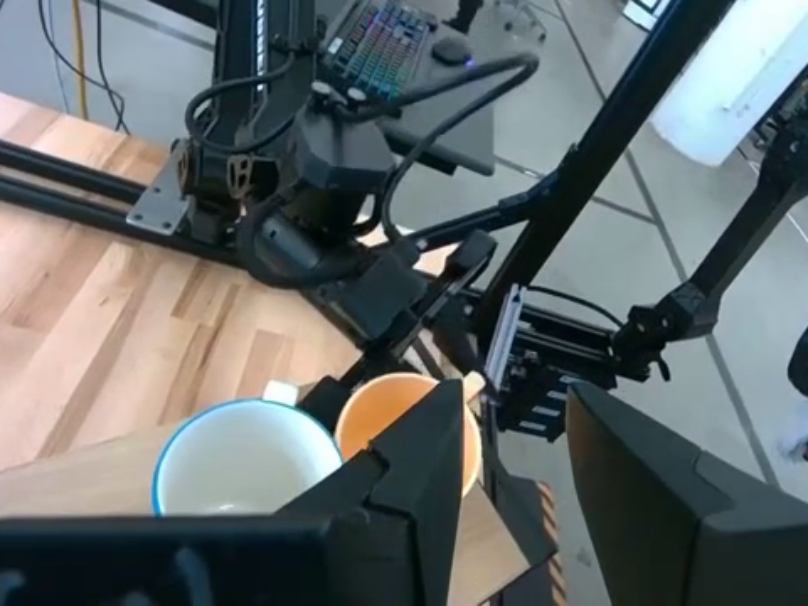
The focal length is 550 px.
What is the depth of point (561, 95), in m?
3.95
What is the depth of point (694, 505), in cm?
6.0
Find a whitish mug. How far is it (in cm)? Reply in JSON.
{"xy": [244, 480], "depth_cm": 29.3}
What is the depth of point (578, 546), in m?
1.63
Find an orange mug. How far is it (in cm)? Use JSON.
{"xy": [376, 404], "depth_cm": 33.1}
